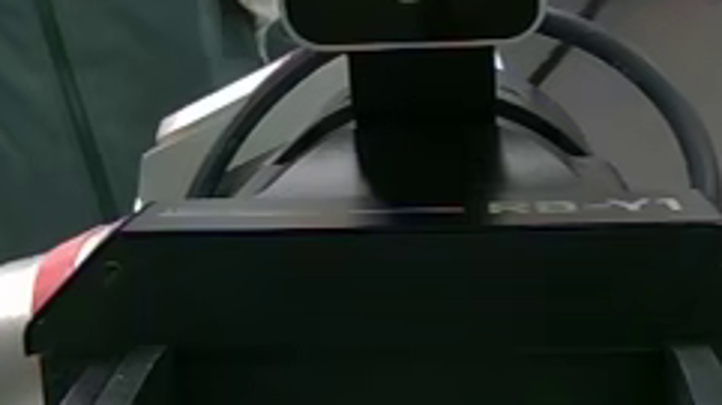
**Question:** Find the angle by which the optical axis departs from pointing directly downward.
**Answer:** 69°.

